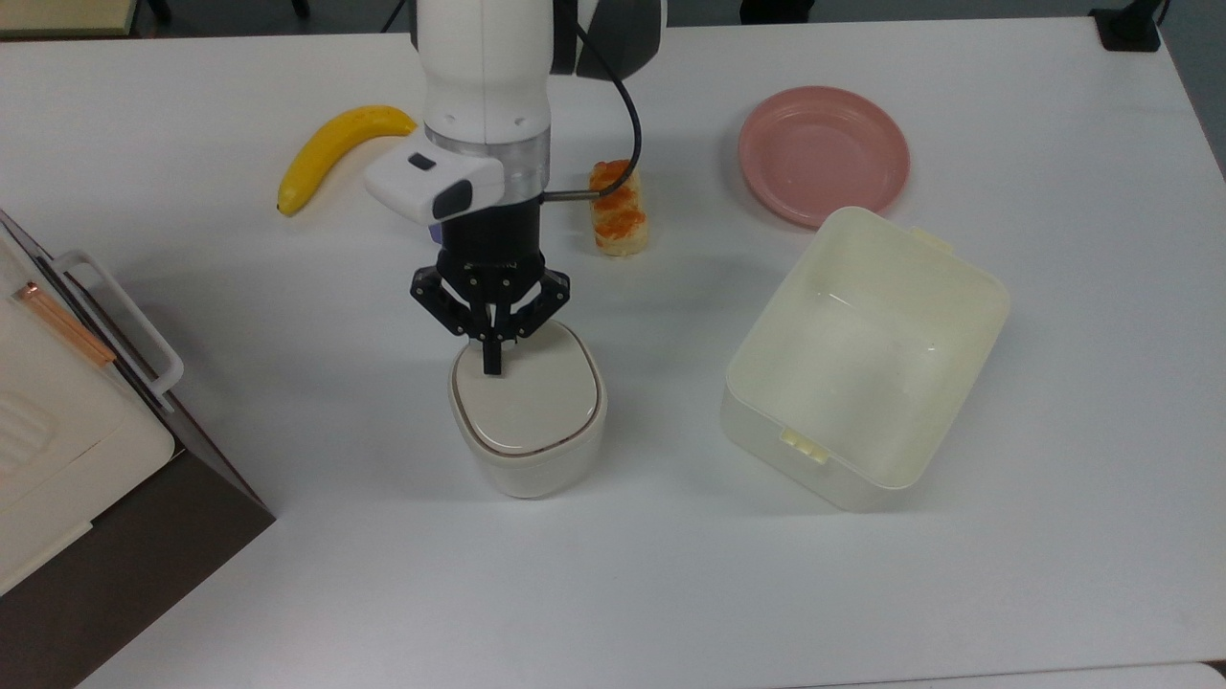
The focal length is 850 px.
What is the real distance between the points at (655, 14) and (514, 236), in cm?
18.9
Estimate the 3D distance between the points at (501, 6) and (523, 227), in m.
0.162
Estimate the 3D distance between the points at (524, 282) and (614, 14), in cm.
21.0
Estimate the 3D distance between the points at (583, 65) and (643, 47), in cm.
4.6
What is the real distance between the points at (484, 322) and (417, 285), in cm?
6.2
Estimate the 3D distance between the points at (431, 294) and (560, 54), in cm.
20.9
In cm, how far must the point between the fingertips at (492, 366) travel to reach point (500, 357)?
2.1
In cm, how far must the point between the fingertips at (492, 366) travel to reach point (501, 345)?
3.1
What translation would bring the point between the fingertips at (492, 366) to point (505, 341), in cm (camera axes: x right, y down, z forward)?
1.5, -2.2, -3.3
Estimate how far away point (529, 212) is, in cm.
62.2
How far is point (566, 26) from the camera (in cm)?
60.4
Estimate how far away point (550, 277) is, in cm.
68.1
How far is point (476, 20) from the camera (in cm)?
51.7
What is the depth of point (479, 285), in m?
0.665
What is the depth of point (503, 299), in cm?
67.6
